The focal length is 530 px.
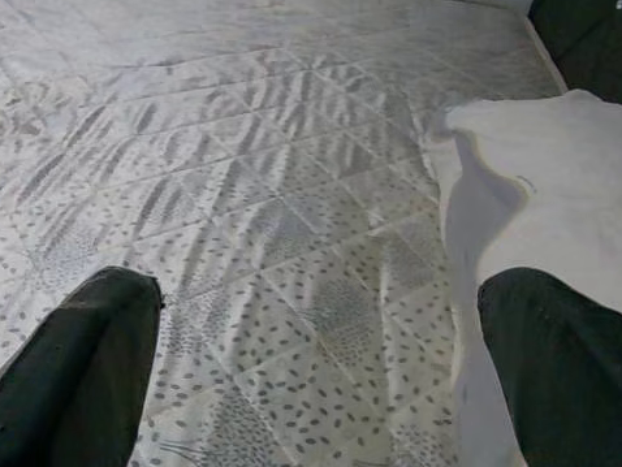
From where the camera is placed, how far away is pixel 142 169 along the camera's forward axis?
0.663 metres

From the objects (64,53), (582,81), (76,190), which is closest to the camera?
(76,190)

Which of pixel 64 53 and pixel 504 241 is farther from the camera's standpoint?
pixel 64 53

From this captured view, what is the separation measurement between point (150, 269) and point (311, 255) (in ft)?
0.581

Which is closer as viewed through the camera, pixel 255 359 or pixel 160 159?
pixel 255 359

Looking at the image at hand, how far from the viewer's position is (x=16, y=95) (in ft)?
2.442

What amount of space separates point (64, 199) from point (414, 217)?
16.71 inches

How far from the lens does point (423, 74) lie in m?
1.004

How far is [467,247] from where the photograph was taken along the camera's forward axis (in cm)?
53.9

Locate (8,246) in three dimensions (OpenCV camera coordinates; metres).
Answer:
(-0.312, 0.014, 0.533)

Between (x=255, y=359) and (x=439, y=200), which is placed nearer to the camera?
(x=255, y=359)

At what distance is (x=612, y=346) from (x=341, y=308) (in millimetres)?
482

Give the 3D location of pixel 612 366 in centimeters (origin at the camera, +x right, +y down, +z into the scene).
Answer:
(3.9, 1.7, 7.0)

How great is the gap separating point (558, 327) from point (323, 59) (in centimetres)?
96.5

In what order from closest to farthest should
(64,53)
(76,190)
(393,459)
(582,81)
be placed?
1. (393,459)
2. (76,190)
3. (64,53)
4. (582,81)

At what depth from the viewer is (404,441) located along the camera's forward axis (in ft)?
1.493

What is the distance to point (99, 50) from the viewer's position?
2.899 feet

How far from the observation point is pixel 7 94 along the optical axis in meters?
0.744

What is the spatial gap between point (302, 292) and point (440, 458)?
20.5cm

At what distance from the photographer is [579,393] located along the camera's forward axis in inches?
2.95

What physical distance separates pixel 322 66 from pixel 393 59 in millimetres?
158

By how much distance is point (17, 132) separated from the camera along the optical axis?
68.2cm

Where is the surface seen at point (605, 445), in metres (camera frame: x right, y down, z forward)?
(0.038, 0.027, 0.070)
